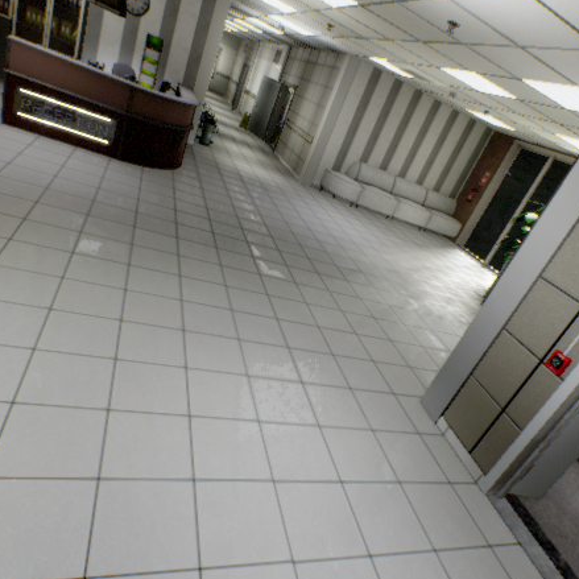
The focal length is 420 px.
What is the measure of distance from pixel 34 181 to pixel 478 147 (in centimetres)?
1161

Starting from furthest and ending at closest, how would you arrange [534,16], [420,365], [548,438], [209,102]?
[209,102] > [420,365] > [534,16] > [548,438]

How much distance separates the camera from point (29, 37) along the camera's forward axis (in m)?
8.85

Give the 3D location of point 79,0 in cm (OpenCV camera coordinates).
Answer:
(-397, -549, 848)

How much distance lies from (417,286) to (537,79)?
11.5 ft

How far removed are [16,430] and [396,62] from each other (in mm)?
8680

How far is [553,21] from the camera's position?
324cm

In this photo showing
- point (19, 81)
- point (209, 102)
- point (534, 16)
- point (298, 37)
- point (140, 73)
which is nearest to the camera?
point (534, 16)

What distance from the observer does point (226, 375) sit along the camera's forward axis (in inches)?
133

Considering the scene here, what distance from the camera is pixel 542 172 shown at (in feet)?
34.8

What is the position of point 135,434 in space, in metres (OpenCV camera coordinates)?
(-0.92, 0.88, 2.57)

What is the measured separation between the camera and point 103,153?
7092 millimetres

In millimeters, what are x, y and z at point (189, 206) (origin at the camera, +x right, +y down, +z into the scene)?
(-1505, -1248, 6560)

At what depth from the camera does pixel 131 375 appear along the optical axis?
2997 millimetres

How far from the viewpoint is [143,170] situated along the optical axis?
23.8 feet

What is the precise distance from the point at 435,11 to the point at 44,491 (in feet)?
16.9

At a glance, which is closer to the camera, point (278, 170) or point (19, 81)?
point (19, 81)

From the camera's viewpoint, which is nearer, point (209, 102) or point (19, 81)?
point (19, 81)

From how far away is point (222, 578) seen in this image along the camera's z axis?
2013 millimetres

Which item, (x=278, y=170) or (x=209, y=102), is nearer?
(x=278, y=170)

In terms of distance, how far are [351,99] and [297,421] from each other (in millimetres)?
9801

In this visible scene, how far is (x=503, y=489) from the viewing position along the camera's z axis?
10.5ft

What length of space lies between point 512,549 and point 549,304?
1774 millimetres
